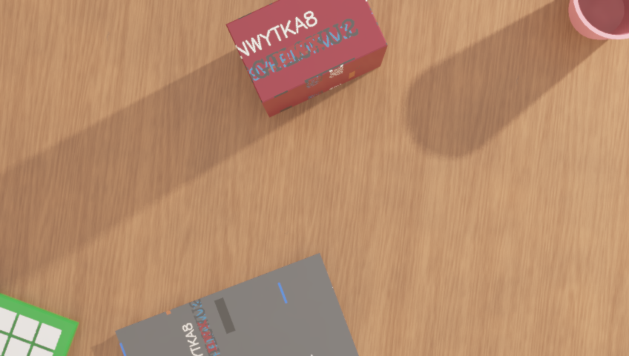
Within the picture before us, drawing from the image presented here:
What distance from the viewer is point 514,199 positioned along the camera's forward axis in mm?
1501

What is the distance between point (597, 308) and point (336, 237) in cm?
21.5

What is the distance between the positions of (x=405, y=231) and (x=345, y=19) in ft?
0.782

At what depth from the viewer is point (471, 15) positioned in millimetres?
1505

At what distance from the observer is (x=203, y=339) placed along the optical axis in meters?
1.486

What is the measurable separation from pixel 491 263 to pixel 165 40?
315 mm

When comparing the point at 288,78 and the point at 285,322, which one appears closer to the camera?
the point at 288,78

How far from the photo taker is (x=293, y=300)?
4.876 ft

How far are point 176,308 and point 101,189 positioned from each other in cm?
11.3

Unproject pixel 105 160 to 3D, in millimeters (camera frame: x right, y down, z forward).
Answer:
(-166, -14, 1504)

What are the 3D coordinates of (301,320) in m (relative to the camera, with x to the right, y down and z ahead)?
(-0.010, 0.112, 1.486)

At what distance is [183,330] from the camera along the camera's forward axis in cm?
148.6

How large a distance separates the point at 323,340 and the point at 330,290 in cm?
4.0

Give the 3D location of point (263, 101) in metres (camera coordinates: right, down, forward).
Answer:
(-0.036, -0.053, 1.325)

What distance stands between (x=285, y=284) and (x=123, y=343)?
13.5 centimetres

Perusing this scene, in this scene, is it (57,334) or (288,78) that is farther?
(57,334)

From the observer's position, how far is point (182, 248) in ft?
4.926

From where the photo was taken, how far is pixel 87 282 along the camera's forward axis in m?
1.501

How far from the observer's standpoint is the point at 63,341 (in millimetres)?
1486

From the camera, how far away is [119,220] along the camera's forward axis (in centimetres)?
150.2

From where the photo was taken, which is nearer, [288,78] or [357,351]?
[288,78]
